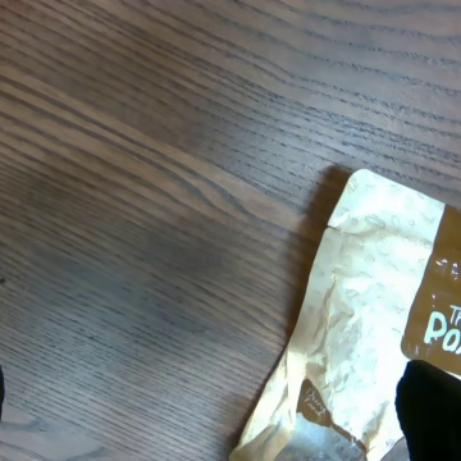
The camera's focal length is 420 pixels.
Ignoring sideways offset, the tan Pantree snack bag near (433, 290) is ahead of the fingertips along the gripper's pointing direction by 73 mm.
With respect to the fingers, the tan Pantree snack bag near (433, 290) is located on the right.
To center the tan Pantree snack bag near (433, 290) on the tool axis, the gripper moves 100 mm right and 25 mm down.
